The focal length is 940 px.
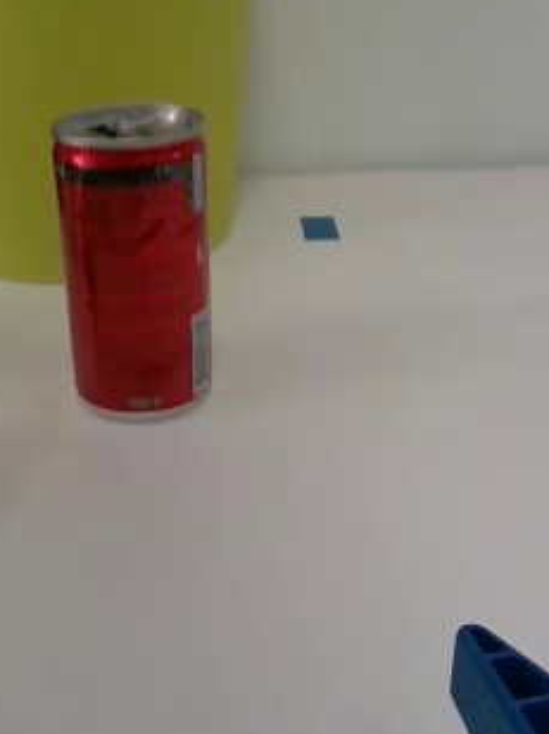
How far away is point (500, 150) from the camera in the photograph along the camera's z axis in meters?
0.628

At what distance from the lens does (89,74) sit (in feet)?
1.327

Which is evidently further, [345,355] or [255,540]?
[345,355]

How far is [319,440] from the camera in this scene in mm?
333

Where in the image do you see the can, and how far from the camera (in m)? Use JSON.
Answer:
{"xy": [139, 260], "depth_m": 0.306}

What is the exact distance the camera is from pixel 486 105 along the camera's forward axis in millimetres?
612

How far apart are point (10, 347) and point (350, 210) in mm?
241

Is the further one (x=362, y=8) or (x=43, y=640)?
(x=362, y=8)

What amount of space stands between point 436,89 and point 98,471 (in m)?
0.392

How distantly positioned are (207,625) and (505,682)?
0.403ft

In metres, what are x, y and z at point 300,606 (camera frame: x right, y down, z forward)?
(0.007, 0.066, 0.258)

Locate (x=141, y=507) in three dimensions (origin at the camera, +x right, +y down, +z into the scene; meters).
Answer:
(-0.043, 0.045, 0.296)

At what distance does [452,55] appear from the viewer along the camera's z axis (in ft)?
1.947

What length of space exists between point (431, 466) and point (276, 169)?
1.123 feet

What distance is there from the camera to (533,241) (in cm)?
51.2

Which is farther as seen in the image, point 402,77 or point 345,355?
point 402,77

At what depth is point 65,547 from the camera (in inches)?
10.89

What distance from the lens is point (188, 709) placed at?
0.736ft
